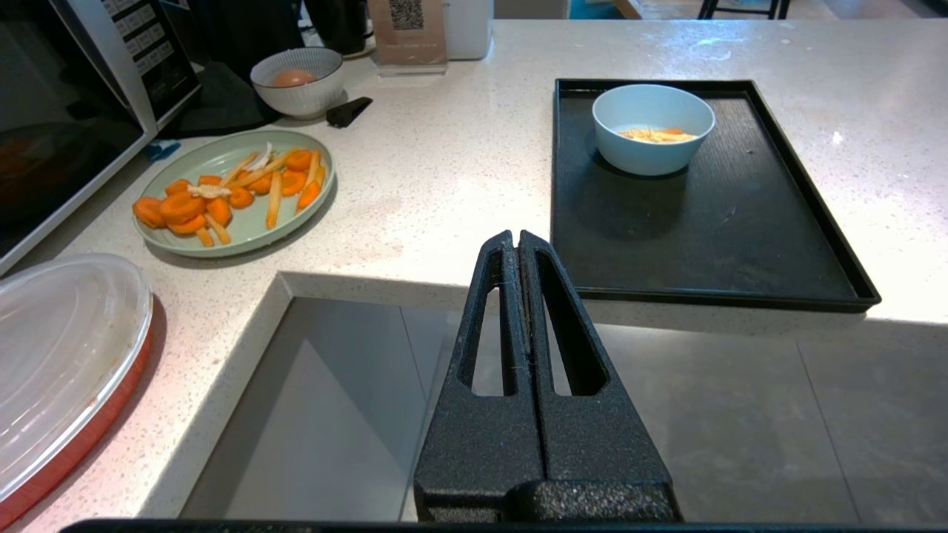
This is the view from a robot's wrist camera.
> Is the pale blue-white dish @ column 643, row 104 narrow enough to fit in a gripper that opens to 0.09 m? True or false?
false
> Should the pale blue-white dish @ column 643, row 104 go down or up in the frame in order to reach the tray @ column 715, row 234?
down
